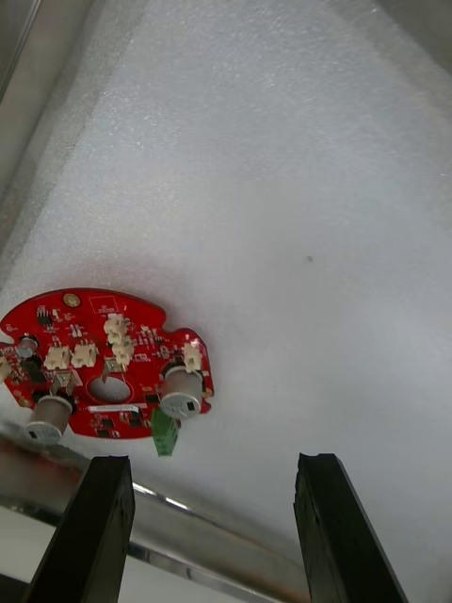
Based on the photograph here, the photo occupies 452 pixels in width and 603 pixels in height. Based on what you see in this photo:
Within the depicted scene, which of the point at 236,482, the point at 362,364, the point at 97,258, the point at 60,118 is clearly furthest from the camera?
the point at 236,482

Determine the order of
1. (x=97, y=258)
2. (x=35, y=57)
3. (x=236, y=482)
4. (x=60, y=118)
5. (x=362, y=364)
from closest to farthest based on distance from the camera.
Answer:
(x=35, y=57), (x=60, y=118), (x=97, y=258), (x=362, y=364), (x=236, y=482)

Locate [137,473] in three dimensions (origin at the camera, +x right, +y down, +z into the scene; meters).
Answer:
(-0.043, 0.099, 0.200)

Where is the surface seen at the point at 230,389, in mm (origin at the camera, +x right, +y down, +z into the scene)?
(6, 46, 175)

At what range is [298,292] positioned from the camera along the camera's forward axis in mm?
155

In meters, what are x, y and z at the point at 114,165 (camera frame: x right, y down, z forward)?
(-0.037, -0.046, 0.132)

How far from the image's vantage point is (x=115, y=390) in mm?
169

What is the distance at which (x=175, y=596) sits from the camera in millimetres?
261

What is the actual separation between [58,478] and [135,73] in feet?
0.598

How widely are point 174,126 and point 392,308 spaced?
4.53 inches

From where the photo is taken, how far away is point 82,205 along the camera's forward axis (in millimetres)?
138

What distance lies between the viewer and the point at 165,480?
20.3cm

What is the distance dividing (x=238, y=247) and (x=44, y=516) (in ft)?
0.500

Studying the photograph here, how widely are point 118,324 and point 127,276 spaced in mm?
22

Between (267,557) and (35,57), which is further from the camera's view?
(267,557)

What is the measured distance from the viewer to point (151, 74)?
0.121 m

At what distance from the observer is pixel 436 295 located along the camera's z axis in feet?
0.514

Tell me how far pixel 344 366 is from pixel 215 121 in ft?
0.391

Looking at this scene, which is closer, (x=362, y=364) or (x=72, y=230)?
(x=72, y=230)

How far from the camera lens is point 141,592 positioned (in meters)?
0.258

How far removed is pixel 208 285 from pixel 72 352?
0.062 metres

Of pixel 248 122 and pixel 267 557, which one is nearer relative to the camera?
pixel 248 122

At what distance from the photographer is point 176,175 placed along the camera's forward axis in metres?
0.134
